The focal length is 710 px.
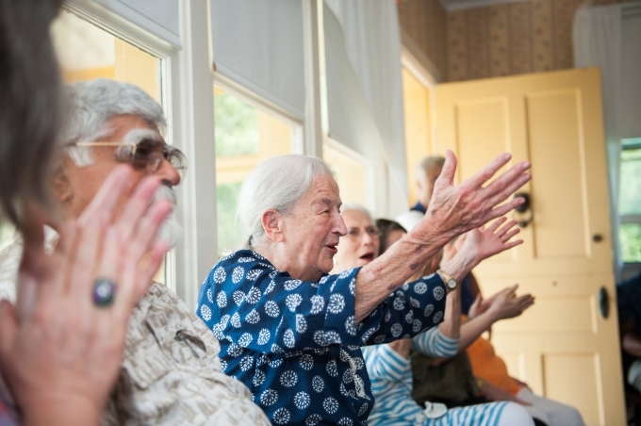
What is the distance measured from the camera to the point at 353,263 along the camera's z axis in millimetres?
2477

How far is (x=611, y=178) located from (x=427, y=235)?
13.4 ft

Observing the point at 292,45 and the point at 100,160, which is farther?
the point at 292,45

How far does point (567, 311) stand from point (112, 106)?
4.00 m

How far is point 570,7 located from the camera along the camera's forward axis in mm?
5371

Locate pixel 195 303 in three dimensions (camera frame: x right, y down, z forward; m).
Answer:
(-0.37, 0.27, 2.11)

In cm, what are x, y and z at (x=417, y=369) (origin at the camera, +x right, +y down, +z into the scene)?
(32, 52, 233)

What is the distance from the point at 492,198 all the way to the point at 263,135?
5.26ft

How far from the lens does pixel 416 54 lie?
15.5 ft

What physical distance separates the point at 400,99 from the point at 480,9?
2.19 metres

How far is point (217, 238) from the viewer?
2219 mm

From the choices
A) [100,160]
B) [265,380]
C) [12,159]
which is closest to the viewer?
[12,159]

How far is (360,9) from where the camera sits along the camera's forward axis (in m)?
3.35

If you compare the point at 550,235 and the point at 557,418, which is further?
the point at 550,235

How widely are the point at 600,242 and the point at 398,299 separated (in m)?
3.27

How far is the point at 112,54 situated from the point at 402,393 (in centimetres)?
125

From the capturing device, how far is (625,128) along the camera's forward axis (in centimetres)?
512

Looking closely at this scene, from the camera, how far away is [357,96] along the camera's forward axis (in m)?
3.60

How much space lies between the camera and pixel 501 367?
2.96 m

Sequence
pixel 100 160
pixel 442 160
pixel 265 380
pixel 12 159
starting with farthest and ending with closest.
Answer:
pixel 442 160, pixel 265 380, pixel 100 160, pixel 12 159

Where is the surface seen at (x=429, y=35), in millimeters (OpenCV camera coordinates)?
(795, -1297, 5168)

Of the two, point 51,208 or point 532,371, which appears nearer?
point 51,208

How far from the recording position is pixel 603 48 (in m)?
5.13
